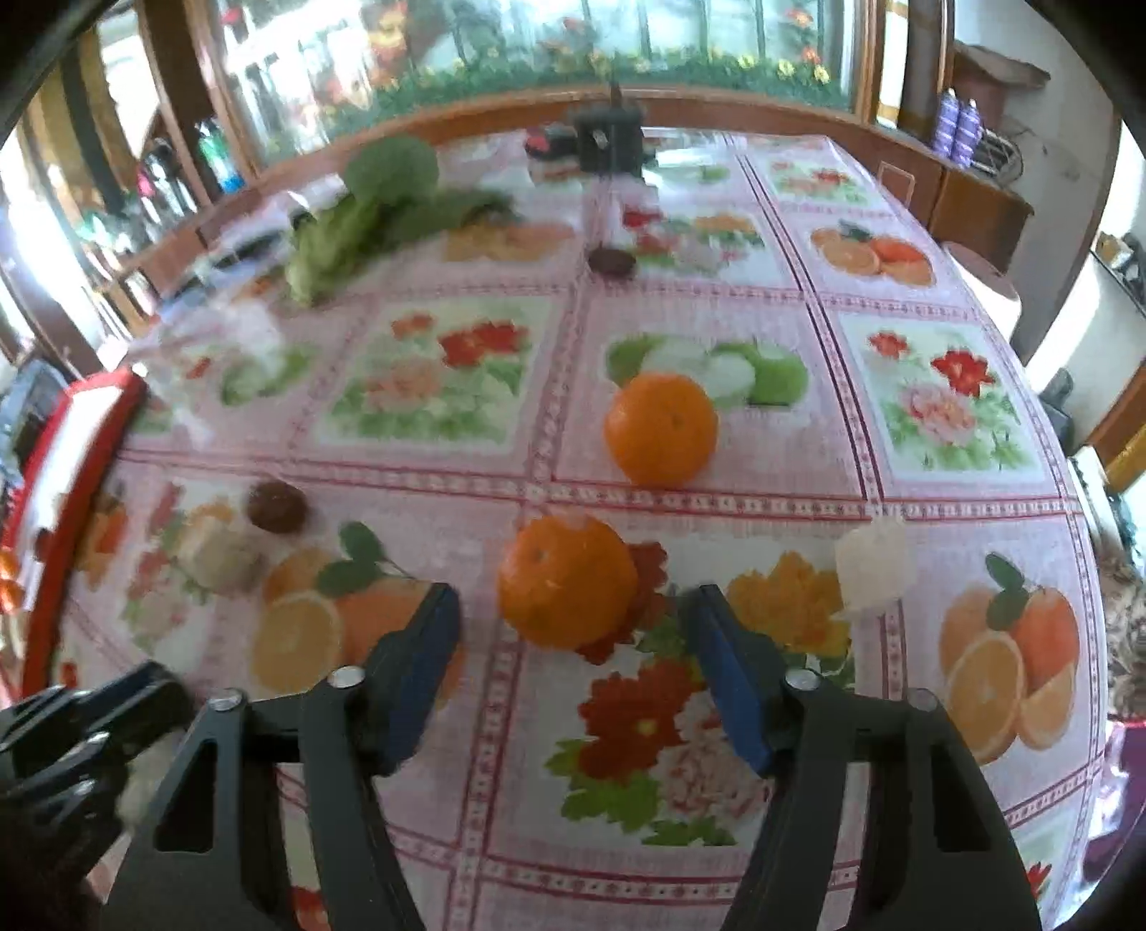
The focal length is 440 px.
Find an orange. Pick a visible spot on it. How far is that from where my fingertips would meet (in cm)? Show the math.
Where the fingertips would meet: pixel (572, 599), depth ≈ 12.9 cm
Orange: pixel (662, 425), depth ≈ 12.5 cm
Forward = object depth - fingertip depth = 12.5 - 12.9 = -0.4 cm
Right of the fingertips ≈ 2.6 cm
Down from the fingertips ≈ -5.2 cm
Distance = √(forward² + right² + down²) = √((-0.4)² + 2.6² + (-5.2)²) = 5.8 cm
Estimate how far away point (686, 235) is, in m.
0.236
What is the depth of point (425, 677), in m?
0.086
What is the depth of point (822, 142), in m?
0.320
